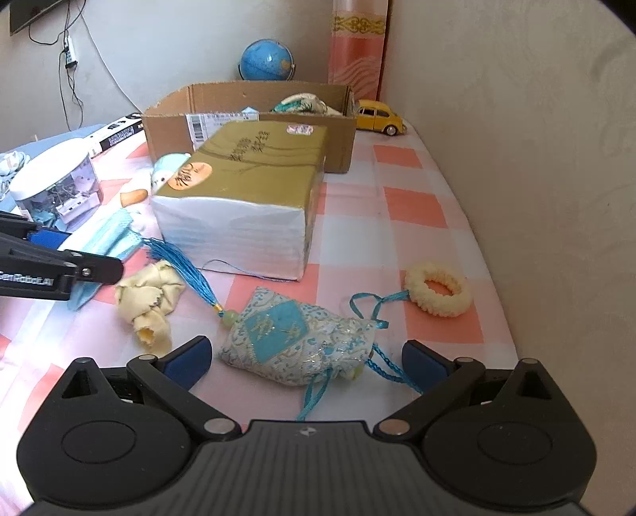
camera to the spot at (x=546, y=340) distance pls
Give it in centimetres. A rough figure will do.
approx. 14 cm
How far does the embroidered blue sachet at (x=294, y=337) lie from the point of view of this shot in centimetres? A rough figure will do.
approx. 13 cm
Give me the range from the camera to the table at (x=413, y=206). Give it in centimetres. A rough figure will do.
approx. 26 cm
What's the camera depth reading for the crumpled cream cloth at (x=149, y=302) in centimetres? A rough figure will do.
approx. 15 cm
Distance of the spot at (x=263, y=213) from the lens in centimetres? A rough figure will do.
approx. 16 cm
Where along the depth axis is the spot at (x=217, y=91), counting from the camera in centimetres? A rough figure will do.
approx. 34 cm
